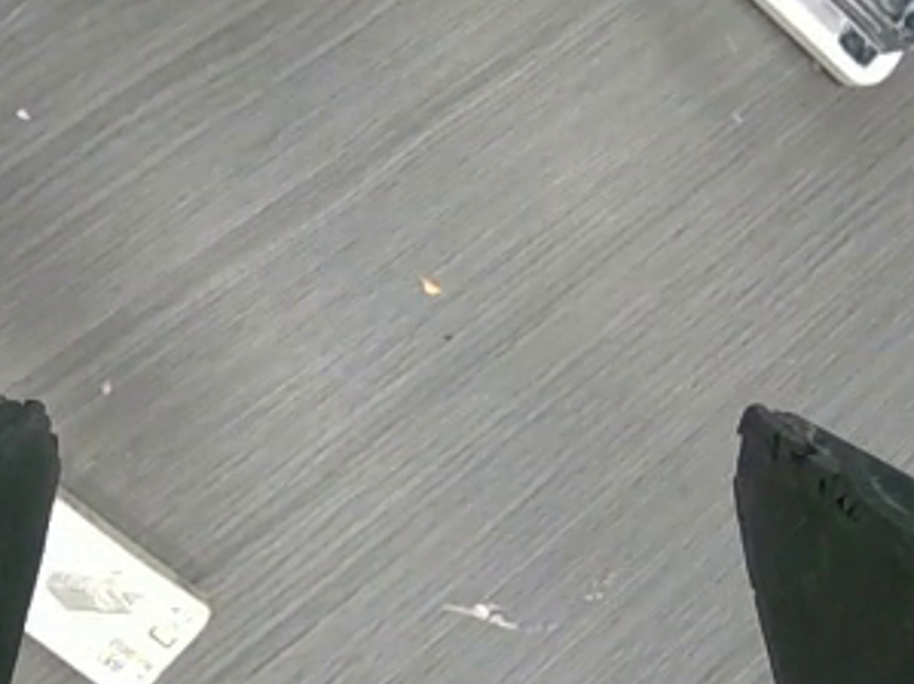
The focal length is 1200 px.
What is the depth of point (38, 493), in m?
0.143
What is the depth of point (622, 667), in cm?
36.0
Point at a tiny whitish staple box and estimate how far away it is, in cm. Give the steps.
Position in the image: (114, 615)
Edges: (57, 654), (139, 551)
Span in the image = sqrt((139 - 57)^2 + (654 - 551)^2) = 132 px
True span ≈ 3.1 cm
Depth = focal length * true span / span in the image = 1200 * 3.1 / 132 = 28.2 cm
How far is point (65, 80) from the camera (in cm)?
30.7
